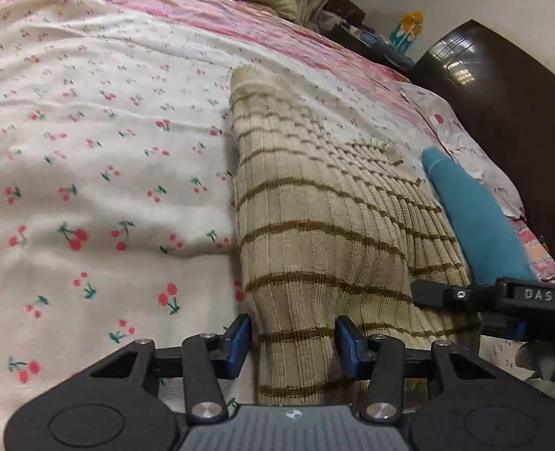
(1) distance from camera to the striped sweater at pixel (x=323, y=232)? Roughly is fine.
Solution: 0.15 m.
(2) Is point (x=177, y=200) nearer to the camera than the bed at pixel (x=92, y=184), or the other way round?
Solution: The bed at pixel (x=92, y=184).
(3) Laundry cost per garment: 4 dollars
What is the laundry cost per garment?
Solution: 4 dollars
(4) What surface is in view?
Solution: A white floral-print sheet
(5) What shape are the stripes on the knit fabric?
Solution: They are thin, gently curved bands.
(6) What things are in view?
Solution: Striped knit fabric, floral sheet, blue fabric item, black gripper
